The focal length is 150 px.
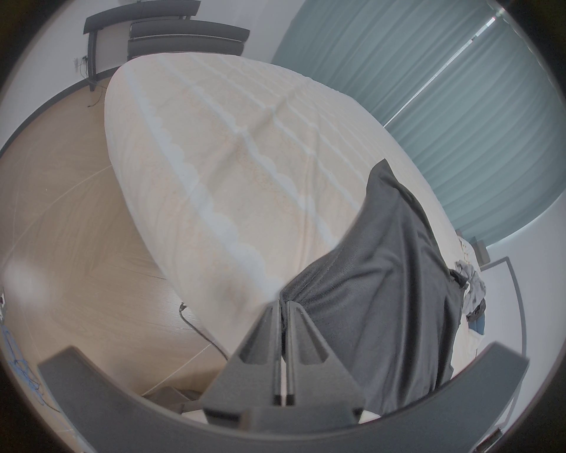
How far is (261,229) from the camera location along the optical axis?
113mm

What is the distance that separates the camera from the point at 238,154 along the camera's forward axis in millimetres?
133

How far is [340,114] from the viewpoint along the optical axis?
370 mm

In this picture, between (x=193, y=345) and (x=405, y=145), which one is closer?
(x=193, y=345)

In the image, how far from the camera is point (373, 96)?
1.029m

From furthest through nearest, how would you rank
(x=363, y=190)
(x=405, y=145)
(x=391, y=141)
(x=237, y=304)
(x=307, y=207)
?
(x=405, y=145), (x=391, y=141), (x=363, y=190), (x=307, y=207), (x=237, y=304)

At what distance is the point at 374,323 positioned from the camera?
0.386 ft

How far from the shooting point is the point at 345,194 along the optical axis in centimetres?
18.0

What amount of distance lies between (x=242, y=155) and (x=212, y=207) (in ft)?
0.205

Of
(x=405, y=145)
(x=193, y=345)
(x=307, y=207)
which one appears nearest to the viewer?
(x=307, y=207)

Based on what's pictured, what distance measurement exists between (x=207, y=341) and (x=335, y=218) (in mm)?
486

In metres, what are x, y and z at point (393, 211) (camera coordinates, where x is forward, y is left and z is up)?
(0.203, -0.171, 0.023)

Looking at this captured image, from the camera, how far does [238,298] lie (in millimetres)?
91

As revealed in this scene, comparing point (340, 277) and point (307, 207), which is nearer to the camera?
point (340, 277)

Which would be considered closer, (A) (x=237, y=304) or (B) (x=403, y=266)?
(A) (x=237, y=304)

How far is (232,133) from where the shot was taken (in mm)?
140

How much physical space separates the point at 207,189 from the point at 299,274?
3.69 inches

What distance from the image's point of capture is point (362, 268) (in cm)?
13.1

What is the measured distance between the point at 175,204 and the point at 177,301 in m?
0.435

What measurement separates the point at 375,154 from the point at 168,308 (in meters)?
0.717

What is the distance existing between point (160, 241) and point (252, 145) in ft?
0.402

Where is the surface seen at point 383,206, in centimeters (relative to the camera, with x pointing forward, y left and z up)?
(19.6, -14.6, 2.9)

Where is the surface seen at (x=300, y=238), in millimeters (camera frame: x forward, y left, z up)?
(124, -15, -10)
